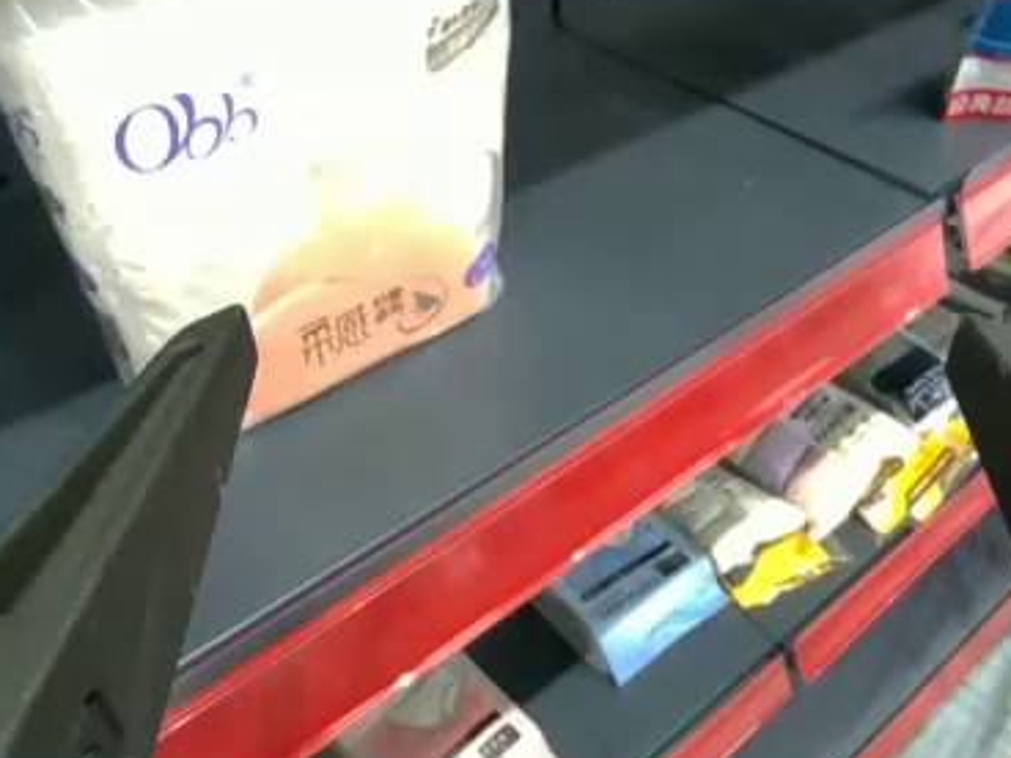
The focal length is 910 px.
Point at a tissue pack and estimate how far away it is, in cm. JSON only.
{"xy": [256, 135], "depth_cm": 27.3}
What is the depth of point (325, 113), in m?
0.283
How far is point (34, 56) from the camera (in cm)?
23.6
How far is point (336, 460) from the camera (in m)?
0.331
